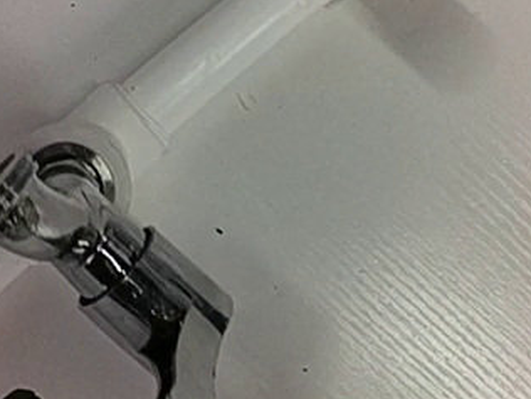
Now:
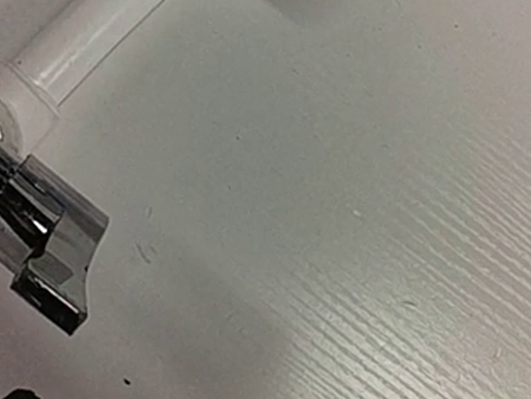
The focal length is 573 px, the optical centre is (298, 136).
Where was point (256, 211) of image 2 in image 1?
[352, 65]
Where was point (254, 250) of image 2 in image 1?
[350, 101]
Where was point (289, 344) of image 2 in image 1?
[384, 197]
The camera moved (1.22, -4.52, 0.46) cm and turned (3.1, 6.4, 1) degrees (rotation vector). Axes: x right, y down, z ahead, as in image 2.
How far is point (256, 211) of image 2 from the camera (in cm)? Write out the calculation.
In image 1: (352, 65)
Lens distortion: small
Corrected for the turn = (352, 65) rotated by (-3.1, -6.4, -1) degrees = (287, 96)
Parallax in y = 96 - 211 = -115 px
Pixels from centre = 96 - 136 = -40 px
Depth = (focal length · move down - pixels from centre · move ahead) / parallax = (573 · (-4.52) - (-40) · 0.46) / (-115) = (-2589.96 - (-18.4)) / (-115) = -2571.56 / (-115) = 22.4 cm
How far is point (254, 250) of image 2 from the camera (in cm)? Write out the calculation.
In image 1: (350, 101)
Lens distortion: small
Corrected for the turn = (350, 101) rotated by (-3.1, -6.4, -1) degrees = (285, 132)
Parallax in y = 132 - 250 = -118 px
Pixels from centre = 132 - 136 = -4 px
Depth = (focal length · move down - pixels from centre · move ahead) / parallax = (573 · (-4.52) - (-4) · 0.46) / (-118) = (-2589.96 - (-1.84)) / (-118) = -2588.12 / (-118) = 21.9 cm
